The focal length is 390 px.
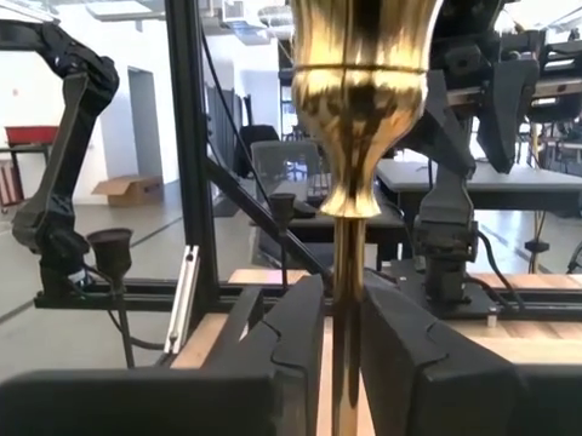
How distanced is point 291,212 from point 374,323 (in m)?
0.351

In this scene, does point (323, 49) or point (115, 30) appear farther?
point (115, 30)

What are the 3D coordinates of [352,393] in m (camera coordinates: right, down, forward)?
(0.015, 0.043, 0.096)

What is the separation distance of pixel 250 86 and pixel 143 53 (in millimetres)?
1569

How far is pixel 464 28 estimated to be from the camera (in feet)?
0.853

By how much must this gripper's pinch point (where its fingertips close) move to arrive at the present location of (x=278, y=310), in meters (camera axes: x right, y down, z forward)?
(-0.016, -0.001, -0.030)

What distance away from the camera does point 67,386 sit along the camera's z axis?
35 mm

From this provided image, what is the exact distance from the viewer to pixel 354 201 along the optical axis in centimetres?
8.7

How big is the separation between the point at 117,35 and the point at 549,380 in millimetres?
5925

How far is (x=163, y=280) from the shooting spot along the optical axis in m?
0.656

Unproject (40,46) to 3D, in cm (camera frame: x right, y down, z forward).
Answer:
(-36.4, -25.0, 57.9)

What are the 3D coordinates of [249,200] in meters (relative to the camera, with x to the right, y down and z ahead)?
(-0.058, -0.024, 0.552)

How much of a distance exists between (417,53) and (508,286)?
64.0 centimetres

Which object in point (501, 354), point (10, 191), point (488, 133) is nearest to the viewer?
point (488, 133)

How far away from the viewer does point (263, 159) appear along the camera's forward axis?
269.5cm

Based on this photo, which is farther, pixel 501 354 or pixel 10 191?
pixel 10 191

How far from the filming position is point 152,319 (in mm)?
625

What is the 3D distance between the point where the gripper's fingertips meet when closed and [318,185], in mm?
1109

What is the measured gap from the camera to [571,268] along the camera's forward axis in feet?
8.095

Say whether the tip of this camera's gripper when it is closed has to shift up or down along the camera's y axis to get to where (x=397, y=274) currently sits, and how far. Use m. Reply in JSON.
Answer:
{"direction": "down", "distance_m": 0.077}

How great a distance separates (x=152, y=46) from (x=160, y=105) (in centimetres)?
76.3

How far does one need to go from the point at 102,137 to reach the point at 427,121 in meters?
5.158

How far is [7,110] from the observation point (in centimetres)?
467.5

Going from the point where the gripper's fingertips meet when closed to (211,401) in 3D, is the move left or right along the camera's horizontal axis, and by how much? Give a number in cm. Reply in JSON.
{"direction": "left", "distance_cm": 2.1}

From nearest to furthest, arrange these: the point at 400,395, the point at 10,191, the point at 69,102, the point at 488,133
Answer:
the point at 400,395, the point at 488,133, the point at 69,102, the point at 10,191

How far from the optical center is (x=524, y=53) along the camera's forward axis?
26.4cm
